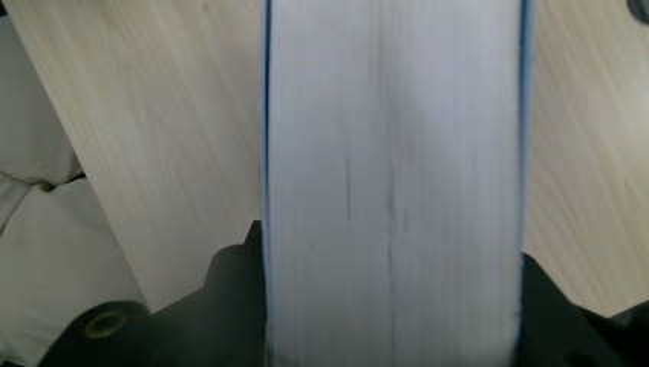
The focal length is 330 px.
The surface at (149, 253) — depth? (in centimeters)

The depth is 28.7 centimeters.

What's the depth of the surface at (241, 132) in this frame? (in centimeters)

28.6 centimeters, roughly.

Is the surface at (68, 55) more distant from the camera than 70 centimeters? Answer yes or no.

no

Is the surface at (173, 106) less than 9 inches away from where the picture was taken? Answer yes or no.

no

